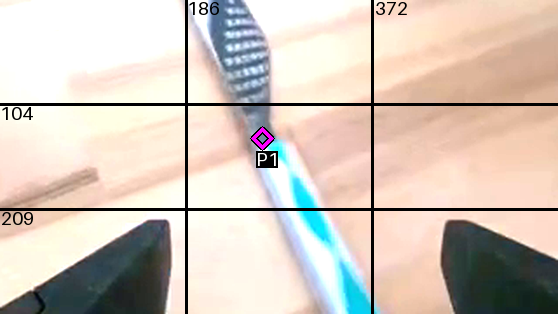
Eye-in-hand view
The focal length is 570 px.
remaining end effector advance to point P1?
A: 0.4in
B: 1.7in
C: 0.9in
B
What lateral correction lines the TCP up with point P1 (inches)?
Left 0.4in
